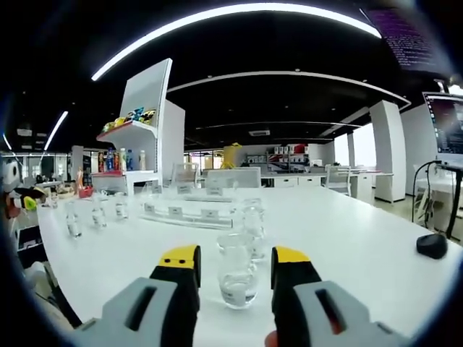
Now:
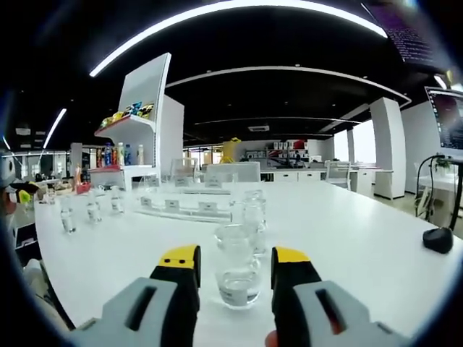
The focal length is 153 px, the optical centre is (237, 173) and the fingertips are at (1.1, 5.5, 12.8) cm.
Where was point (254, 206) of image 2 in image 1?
[253, 215]
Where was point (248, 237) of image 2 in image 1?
[246, 244]
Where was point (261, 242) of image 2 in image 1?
[259, 248]
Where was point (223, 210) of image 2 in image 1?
[225, 216]
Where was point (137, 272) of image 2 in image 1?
[138, 273]
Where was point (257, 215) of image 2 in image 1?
[255, 223]
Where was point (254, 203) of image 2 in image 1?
[253, 213]
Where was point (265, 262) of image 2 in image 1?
[262, 266]
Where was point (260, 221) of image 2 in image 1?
[258, 229]
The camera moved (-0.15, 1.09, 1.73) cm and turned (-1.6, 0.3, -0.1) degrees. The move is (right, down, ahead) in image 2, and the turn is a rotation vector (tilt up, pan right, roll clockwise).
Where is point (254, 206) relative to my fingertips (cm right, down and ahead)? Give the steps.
Match in image 1: (253, 215)
Lens distortion: small
Corrected for the turn = (253, 215) rotated by (1.6, -0.3, 0.1) degrees = (252, 210)
Disparity in y = 210 - 206 = 4 px, too small to triangulate
Depth ~ 22.8 cm
Right of the camera = (x - centre x) * depth / focal length = (254 - 237) * 22.8 / 153 = 2.5 cm
Down from the camera = (y - centre y) * depth / focal length = (206 - 173) * 22.8 / 153 = 4.9 cm
Offset = (right, down, depth) - fingertips = (2.5, 4.9, 22.8) - (1.1, 5.5, 12.8) = (1.4, -0.6, 10.0) cm
Would closing now pinch that exact spot? no
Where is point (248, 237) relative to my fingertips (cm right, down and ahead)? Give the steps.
Match in image 1: (246, 244)
Lens distortion: small
Corrected for the turn = (246, 244) rotated by (1.6, -0.3, 0.1) degrees = (245, 239)
Disparity in x = 245 - 248 = -3 px, too small to triangulate
Depth ~ 12.8 cm
Right of the camera ~ 0.9 cm
Down from the camera ~ 5.6 cm
Offset = (right, down, depth) - fingertips = (0.9, 5.6, 12.8) - (1.1, 5.5, 12.8) = (-0.2, 0.1, 0.0) cm
Would closing now pinch that exact spot? yes
